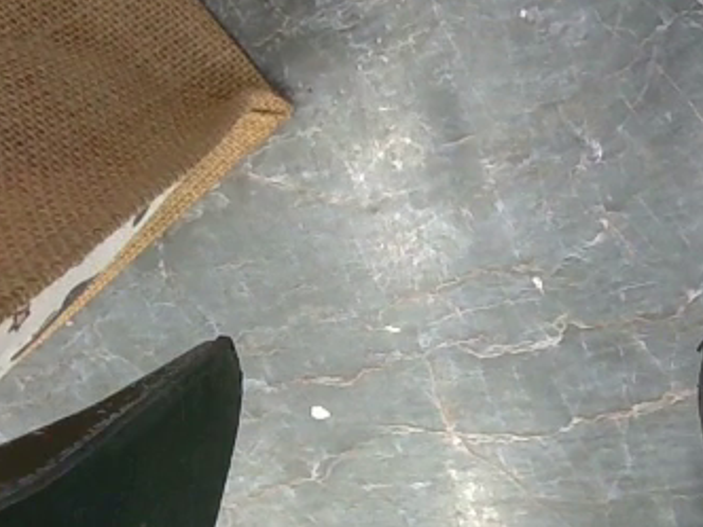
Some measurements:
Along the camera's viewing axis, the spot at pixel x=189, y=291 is thirteen inches out.
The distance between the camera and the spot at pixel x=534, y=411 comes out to twelve inches.
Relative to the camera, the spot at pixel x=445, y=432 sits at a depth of thirteen inches.
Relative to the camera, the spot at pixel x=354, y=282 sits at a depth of twelve inches.
